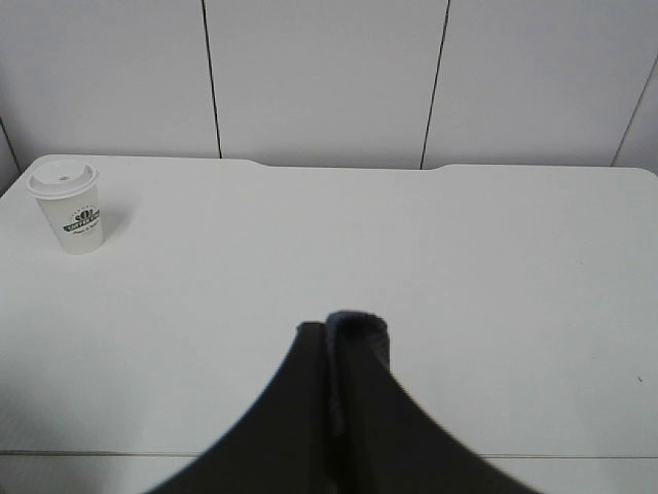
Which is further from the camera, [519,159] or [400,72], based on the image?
[519,159]

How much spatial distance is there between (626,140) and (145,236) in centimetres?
93.1

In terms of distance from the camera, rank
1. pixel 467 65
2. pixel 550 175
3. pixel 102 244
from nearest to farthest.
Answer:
pixel 102 244, pixel 467 65, pixel 550 175

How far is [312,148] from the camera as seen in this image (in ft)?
3.346

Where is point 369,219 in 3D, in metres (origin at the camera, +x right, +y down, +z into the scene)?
(0.073, -0.008, 0.866)

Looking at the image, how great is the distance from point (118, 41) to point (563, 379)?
0.863 meters

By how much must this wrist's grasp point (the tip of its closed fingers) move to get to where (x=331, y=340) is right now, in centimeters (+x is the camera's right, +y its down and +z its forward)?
(0.1, -0.8, -1.5)

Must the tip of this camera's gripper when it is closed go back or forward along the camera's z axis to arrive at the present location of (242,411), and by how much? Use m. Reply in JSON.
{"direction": "forward", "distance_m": 0.442}

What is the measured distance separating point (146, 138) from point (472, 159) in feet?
2.155

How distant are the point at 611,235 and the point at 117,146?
92.1 cm

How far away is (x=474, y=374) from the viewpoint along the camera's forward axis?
24.07 inches

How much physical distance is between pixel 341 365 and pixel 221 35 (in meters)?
0.884

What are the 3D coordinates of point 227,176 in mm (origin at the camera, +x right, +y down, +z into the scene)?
(-189, -92, 968)

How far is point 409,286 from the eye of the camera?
732 millimetres

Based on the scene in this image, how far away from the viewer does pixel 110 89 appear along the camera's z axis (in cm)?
94.3

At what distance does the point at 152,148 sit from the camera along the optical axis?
1.021 metres

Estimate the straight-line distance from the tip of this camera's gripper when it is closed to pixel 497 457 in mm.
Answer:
490

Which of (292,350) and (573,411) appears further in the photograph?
(573,411)

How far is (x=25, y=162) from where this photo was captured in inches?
40.99

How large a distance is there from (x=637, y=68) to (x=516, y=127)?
0.226m

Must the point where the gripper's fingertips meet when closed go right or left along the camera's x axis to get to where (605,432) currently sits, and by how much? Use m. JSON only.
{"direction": "right", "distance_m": 0.301}

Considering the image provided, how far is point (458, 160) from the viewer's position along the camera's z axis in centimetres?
104.4

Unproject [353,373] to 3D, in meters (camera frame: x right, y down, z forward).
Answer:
(0.005, 0.027, 0.092)

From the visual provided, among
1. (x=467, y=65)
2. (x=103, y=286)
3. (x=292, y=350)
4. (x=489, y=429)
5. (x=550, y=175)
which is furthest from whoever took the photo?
(x=550, y=175)

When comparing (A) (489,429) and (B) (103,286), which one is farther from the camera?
(B) (103,286)

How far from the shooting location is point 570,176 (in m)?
1.002

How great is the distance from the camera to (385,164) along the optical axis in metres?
1.045
